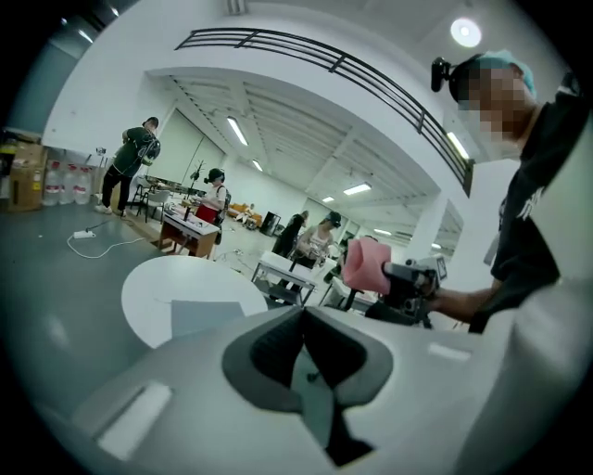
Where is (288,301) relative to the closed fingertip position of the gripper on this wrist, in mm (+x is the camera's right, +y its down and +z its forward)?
(-166, 751, 1521)

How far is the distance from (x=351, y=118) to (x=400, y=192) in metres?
2.259

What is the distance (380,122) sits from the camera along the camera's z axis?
125.7 centimetres

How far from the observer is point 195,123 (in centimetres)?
293.3

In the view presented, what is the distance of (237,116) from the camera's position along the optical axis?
246.3cm

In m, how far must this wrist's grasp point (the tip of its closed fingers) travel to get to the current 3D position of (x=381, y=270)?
0.187

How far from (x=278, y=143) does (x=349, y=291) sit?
376.9 centimetres

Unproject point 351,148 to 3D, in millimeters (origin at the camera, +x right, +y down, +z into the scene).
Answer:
(936, -1630, 2268)

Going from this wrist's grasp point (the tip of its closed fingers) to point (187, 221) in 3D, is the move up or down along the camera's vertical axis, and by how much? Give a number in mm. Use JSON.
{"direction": "up", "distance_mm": 233}

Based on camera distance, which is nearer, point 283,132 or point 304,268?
point 304,268

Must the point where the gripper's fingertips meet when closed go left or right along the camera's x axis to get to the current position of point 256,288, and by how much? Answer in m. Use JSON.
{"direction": "left", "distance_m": 0.224}

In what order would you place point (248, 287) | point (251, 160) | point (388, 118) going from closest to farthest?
1. point (248, 287)
2. point (388, 118)
3. point (251, 160)

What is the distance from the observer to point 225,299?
1.529 feet

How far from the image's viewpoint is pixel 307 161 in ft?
12.131

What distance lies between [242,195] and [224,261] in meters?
3.379

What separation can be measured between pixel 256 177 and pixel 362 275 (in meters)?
5.628

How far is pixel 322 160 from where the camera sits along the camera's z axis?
128.38 inches

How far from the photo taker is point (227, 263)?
2.521 metres

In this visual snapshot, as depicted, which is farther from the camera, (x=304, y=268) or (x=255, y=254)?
(x=255, y=254)

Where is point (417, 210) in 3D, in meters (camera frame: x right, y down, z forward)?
(2.802, -0.632, 2.768)

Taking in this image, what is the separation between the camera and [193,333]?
0.848ft

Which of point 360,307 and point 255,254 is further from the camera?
point 255,254

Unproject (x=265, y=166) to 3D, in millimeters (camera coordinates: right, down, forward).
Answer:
(-1362, -2649, 4875)

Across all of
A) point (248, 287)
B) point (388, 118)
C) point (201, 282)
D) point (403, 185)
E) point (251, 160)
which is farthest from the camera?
point (251, 160)

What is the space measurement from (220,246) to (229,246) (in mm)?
265

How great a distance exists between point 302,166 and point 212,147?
3.705m

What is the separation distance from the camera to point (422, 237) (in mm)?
1688
